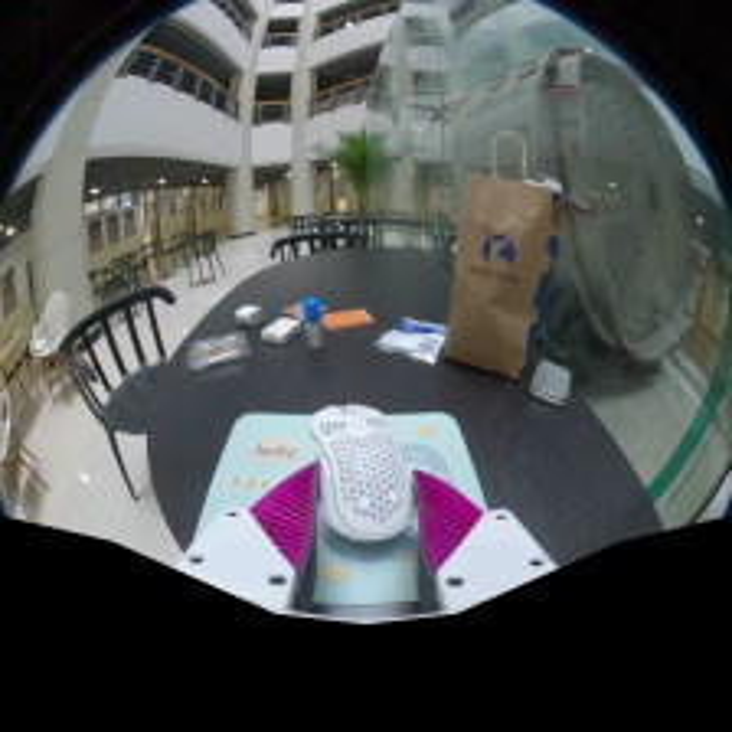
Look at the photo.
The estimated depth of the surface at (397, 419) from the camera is 334 millimeters.
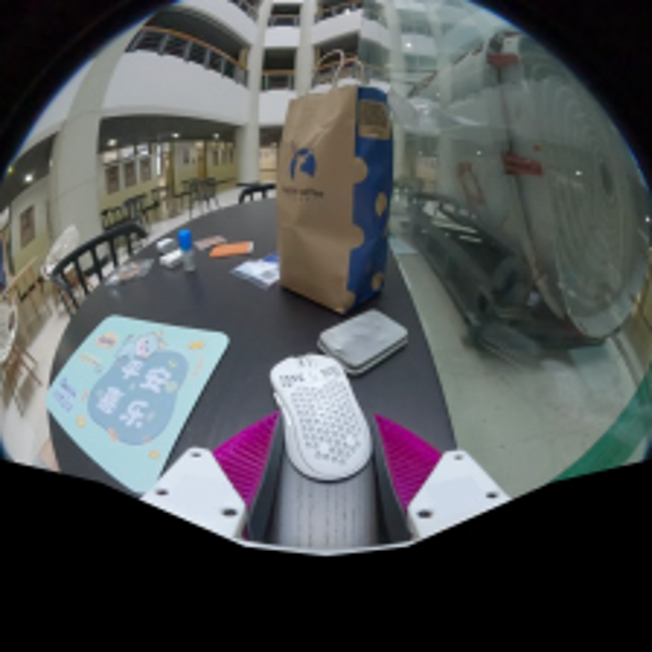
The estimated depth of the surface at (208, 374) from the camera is 242 millimeters.
